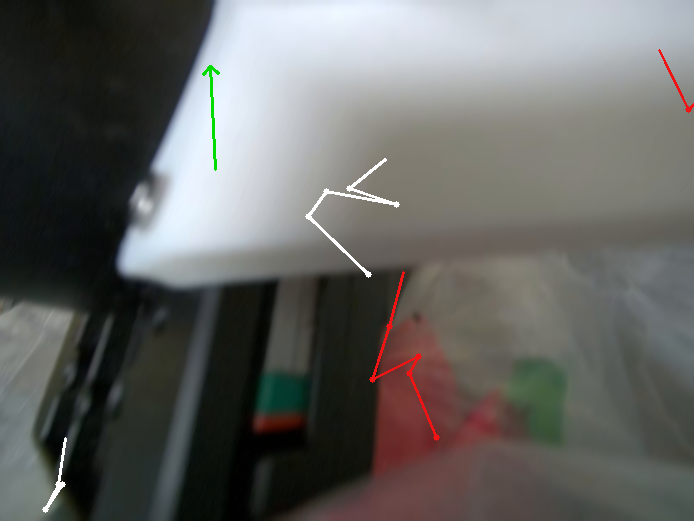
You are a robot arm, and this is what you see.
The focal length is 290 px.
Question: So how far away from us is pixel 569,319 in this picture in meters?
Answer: 0.162 m.

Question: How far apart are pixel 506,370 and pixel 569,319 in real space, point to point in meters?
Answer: 0.044 m.

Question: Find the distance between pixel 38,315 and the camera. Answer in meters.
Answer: 0.278 m.

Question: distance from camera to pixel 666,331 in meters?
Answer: 0.148 m.

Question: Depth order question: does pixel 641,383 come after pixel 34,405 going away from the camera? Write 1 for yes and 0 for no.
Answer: 0

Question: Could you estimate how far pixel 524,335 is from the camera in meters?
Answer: 0.161 m.

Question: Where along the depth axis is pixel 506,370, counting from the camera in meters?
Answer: 0.153 m.

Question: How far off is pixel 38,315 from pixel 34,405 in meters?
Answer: 0.118 m.

